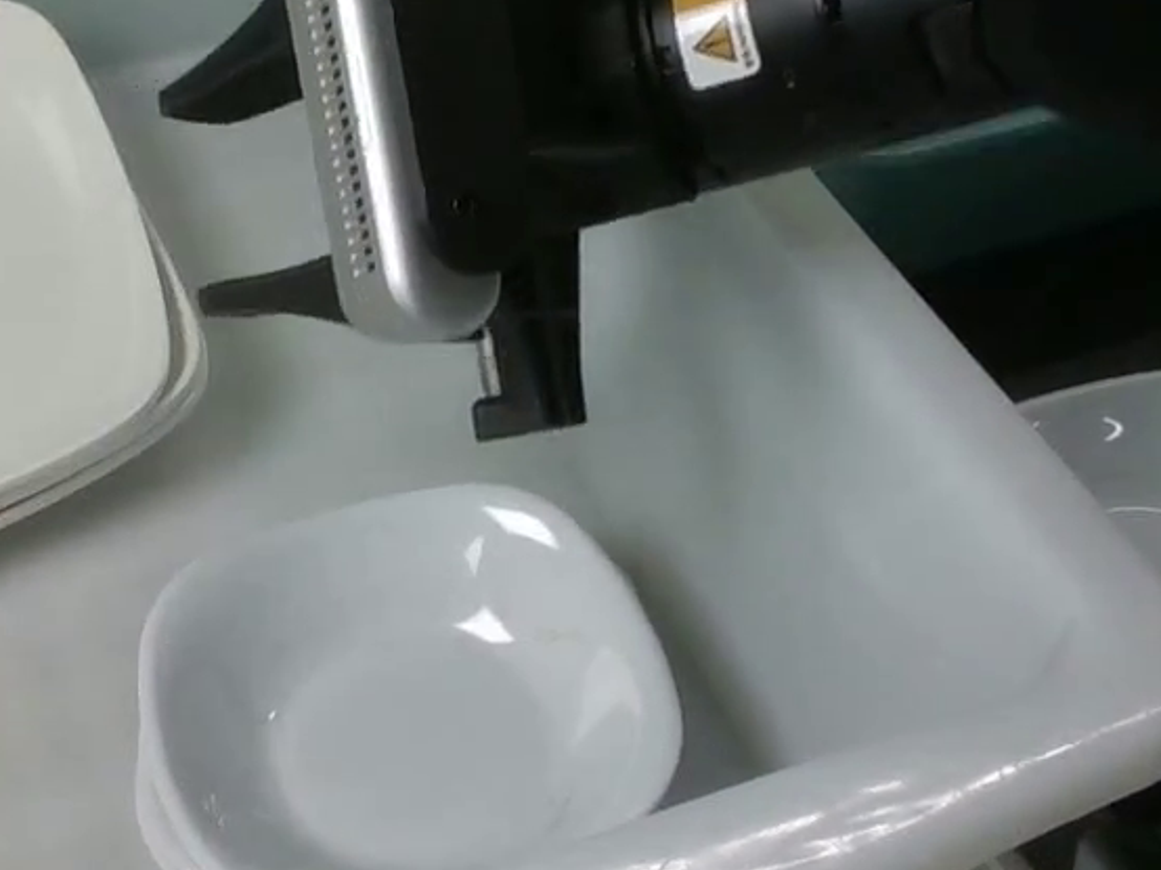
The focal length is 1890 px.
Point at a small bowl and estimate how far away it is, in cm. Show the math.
Pixel: (411, 726)
Opposite edges: (141, 783), (643, 610)
Span in pixels = sqrt((643 - 141)^2 + (783 - 610)^2) = 531 px
Actual span ≈ 13.3 cm
Depth = focal length * actual span / span in pixels = 1890 * 13.3 / 531 = 47.3 cm
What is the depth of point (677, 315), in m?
0.491
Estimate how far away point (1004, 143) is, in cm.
56.9
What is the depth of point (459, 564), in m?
0.504
